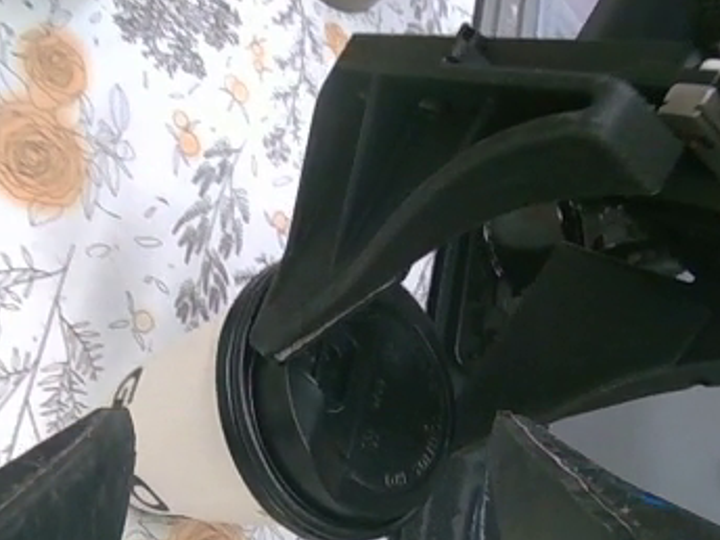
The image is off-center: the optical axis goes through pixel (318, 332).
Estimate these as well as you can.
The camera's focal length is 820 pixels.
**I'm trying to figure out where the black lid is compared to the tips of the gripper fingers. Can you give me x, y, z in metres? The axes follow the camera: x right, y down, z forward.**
[0.007, 0.011, 0.090]

